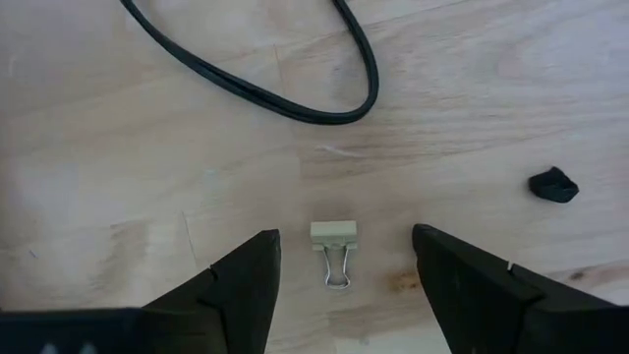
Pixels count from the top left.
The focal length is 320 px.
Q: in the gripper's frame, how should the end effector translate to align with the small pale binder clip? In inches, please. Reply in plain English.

0.2 inches left and 0.3 inches down to line up with the small pale binder clip.

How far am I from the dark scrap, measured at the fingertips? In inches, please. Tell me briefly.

About 2.7 inches straight-line.

